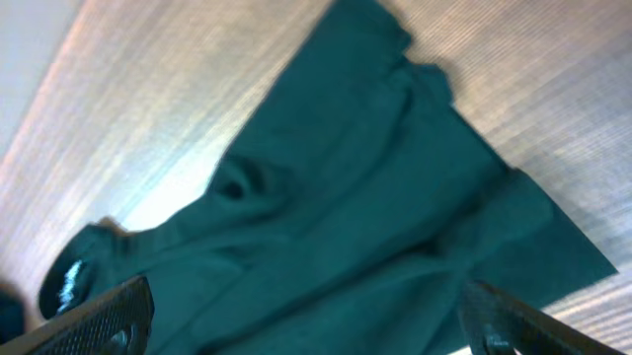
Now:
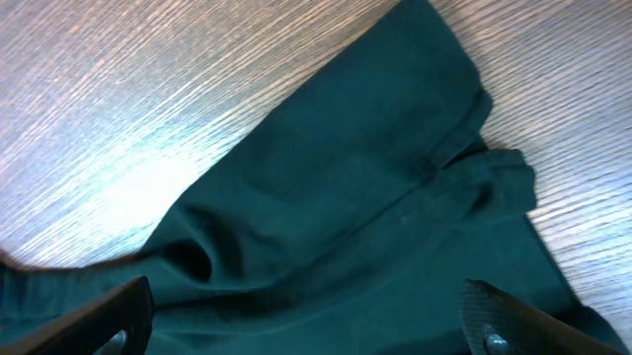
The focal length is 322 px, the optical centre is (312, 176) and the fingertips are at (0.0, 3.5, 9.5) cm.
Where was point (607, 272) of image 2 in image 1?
[528, 143]
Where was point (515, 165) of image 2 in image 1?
[427, 70]
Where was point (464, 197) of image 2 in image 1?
[395, 99]
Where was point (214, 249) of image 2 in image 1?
[246, 182]
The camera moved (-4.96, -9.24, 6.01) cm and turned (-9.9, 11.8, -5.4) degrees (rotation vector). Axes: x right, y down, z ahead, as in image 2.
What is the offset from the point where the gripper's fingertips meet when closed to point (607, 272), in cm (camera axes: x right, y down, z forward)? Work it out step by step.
Match in image 1: (528, 143)
Lens distortion: small
With the camera's turn undone = (528, 143) rotated by (9.9, -11.8, 5.4) degrees = (451, 108)
Shift in y = 108 - 272 = -164 px
Pixels from centre = 108 - 176 = -68 px
Depth = (focal length × move down - pixels from centre × move ahead) / shift = (322 × (-9.24) - (-68) × 6.01) / (-164) = (-2975.28 - (-408.68)) / (-164) = -2566.6 / (-164) = 15.6 cm
Right of the camera ≈ 14.5 cm
Down from the camera ≈ 4.8 cm
Offset = (right, down, depth) - fingertips = (14.5, 4.8, 15.6) - (0.0, 3.5, 9.5) = (14.5, 1.3, 6.1) cm
Between the fingers? no
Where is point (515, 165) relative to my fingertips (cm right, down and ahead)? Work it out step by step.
Match in image 1: (427, 70)
Lens distortion: small
With the camera's turn undone = (427, 70) rotated by (9.9, -11.8, 5.4) degrees = (374, 21)
Shift in y = 21 - 165 = -144 px
Pixels from centre = 21 - 176 = -155 px
Depth = (focal length × move down - pixels from centre × move ahead) / shift = (322 × (-9.24) - (-155) × 6.01) / (-144) = (-2975.28 - (-931.55)) / (-144) = -2043.73 / (-144) = 14.2 cm
Right of the camera = (x - centre x) × depth / focal length = (515 - 312) × 14.2 / 322 = 9.0 cm
Down from the camera = (y - centre y) × depth / focal length = (165 - 176) × 14.2 / 322 = -0.5 cm
Offset = (right, down, depth) - fingertips = (9.0, -0.5, 14.2) - (0.0, 3.5, 9.5) = (9.0, -4.0, 4.7) cm
Between the fingers? no
